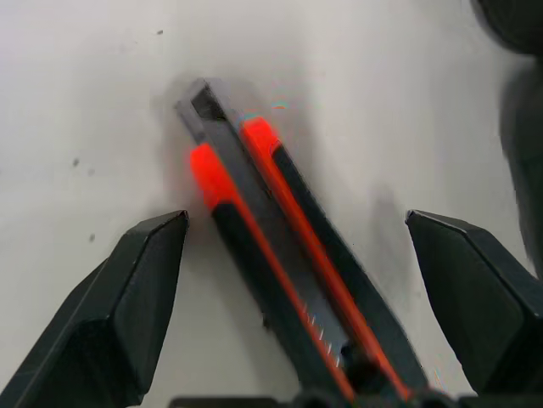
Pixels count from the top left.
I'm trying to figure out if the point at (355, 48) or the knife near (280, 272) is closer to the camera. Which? The knife near (280, 272).
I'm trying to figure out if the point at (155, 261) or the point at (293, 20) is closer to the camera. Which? The point at (155, 261).
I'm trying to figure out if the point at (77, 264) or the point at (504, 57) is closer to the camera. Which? The point at (77, 264).
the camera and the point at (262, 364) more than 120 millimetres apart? No.
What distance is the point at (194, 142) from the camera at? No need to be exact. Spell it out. One hundred six millimetres.
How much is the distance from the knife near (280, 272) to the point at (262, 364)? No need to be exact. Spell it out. Twenty-nine millimetres.
